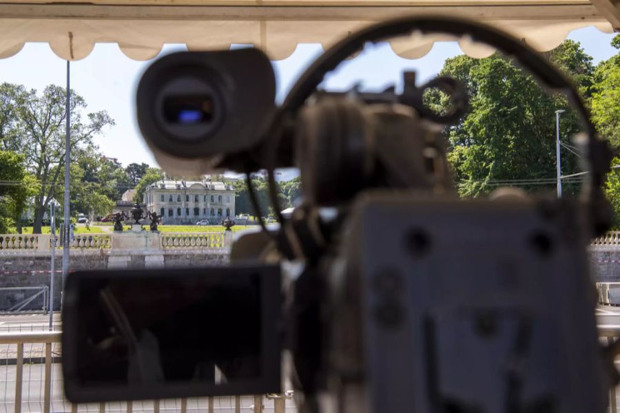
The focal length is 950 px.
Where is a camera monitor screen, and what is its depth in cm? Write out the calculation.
Location: (170, 334)
Opposite edges: (63, 340), (280, 323)
Size in the image = sqrt((280 - 63)**2 + (340 - 323)**2) = 218 px
Actual size ~ 10.0 cm
Depth = focal length * actual size / size in the image = 950 * 10.0 / 218 = 43.6 cm
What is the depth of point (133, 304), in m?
0.437
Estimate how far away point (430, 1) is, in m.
0.608
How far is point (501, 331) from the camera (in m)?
0.427
